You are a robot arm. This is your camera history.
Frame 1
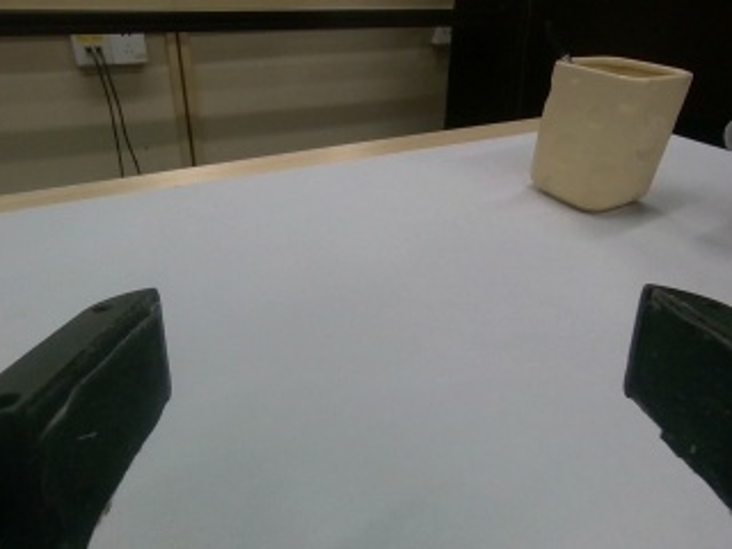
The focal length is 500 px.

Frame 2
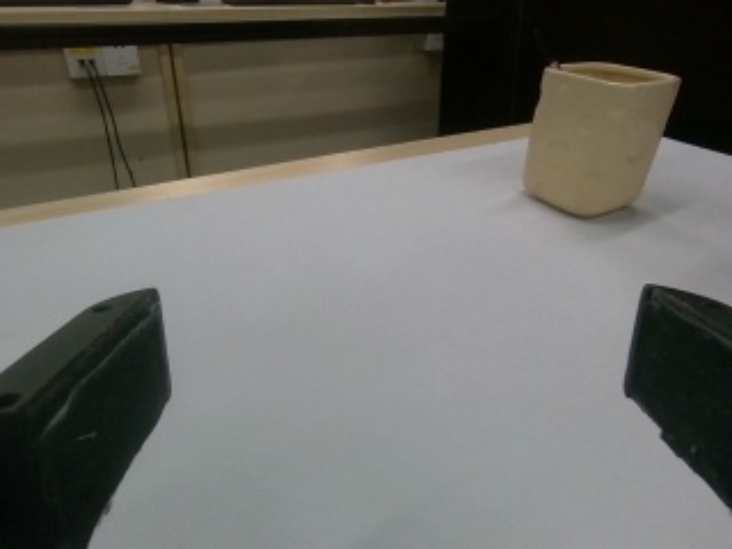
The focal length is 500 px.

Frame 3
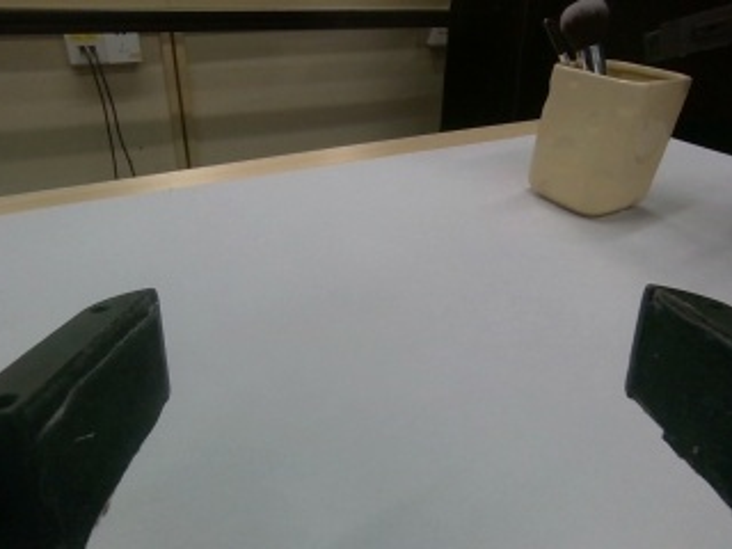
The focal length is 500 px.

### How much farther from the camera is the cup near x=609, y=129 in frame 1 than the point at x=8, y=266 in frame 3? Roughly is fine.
8cm

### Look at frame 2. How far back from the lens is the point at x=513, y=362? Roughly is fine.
26cm

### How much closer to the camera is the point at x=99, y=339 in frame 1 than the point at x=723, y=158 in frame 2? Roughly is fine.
50cm

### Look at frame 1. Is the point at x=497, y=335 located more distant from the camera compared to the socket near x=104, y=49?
no

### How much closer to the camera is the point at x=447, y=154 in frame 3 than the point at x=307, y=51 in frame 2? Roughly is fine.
100cm

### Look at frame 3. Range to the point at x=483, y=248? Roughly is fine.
36cm

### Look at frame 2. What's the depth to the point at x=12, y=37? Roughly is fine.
84cm

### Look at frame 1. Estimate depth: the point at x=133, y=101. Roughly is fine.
132cm

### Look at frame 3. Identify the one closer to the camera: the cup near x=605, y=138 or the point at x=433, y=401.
the point at x=433, y=401

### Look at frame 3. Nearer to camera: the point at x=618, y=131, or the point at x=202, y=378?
the point at x=202, y=378

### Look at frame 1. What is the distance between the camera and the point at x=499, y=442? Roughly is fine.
21cm

